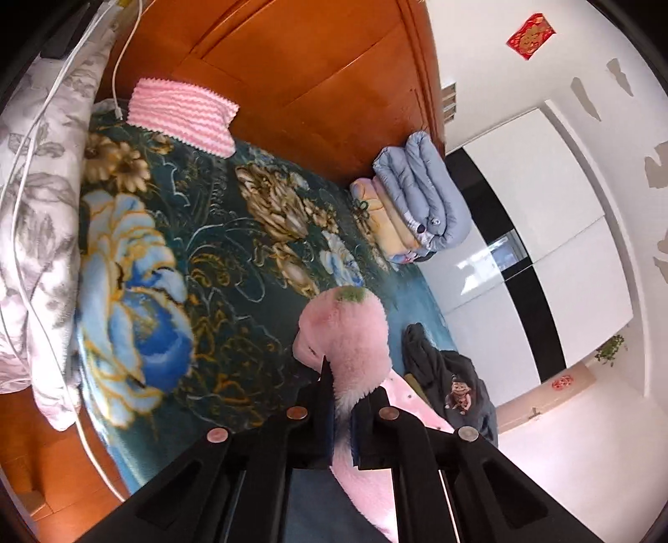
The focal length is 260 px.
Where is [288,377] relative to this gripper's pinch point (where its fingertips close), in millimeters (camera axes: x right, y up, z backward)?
(-60, -66, -171)

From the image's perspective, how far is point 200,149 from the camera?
0.339 meters

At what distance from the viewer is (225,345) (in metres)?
0.245

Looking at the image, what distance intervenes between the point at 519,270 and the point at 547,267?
0.265m

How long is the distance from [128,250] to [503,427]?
3.856 meters

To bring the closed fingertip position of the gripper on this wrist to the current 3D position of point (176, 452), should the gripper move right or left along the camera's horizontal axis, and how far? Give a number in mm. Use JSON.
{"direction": "left", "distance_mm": 127}

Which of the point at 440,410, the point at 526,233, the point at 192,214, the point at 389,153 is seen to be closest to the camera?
the point at 192,214

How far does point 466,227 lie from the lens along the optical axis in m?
0.949

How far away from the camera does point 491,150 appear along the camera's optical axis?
1.523 meters

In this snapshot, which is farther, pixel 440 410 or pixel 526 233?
pixel 526 233

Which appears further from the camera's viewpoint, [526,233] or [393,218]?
[526,233]

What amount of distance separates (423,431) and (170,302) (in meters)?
0.233

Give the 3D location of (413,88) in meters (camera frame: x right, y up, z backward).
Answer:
(0.243, 0.657, -0.597)

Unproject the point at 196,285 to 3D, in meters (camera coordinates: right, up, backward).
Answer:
(-0.150, 0.010, -0.244)

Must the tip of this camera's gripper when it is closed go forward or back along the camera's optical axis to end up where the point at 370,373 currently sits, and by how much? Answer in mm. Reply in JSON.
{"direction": "back", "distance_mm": 37}

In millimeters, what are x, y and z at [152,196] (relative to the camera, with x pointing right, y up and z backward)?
(-212, 114, -223)

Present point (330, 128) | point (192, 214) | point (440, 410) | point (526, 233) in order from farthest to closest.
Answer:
point (526, 233), point (330, 128), point (440, 410), point (192, 214)

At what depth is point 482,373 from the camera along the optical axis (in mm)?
1858

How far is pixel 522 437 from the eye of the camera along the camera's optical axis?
2213 mm

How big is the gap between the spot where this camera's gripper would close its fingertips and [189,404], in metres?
0.145

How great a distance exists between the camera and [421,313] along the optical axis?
1.154 metres

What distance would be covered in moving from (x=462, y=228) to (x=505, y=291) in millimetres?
1162

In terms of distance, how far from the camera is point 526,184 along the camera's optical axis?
146.2 centimetres

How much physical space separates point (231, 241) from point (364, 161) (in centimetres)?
79.0

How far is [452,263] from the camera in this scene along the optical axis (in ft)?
5.994

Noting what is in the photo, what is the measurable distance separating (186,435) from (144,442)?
0.129 ft

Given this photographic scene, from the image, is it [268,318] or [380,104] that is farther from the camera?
[380,104]
